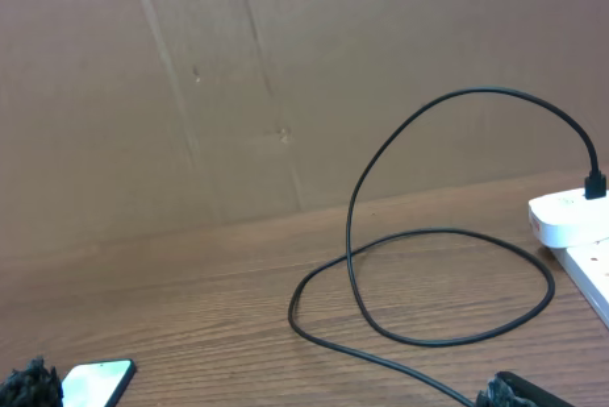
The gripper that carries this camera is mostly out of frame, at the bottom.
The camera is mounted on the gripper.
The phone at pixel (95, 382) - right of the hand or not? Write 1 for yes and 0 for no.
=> 0
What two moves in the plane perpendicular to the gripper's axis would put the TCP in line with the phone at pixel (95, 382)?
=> 0.178 metres left, then 0.224 metres down
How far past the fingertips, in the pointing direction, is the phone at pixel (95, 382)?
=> ~0.237 metres
